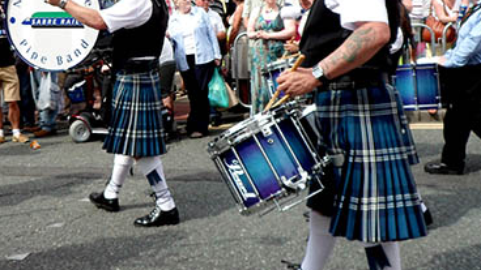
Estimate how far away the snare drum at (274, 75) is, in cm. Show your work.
Edge pixels: (295, 57), (267, 99)
Real size ≈ 38.6 cm
Apparent size = √((295 − 267)² + (99 − 57)²) = 50 px
Focal length ≈ 680 px
Distance = focal length × real size / apparent size = 680 × 38.6 / 50 = 525.0 cm
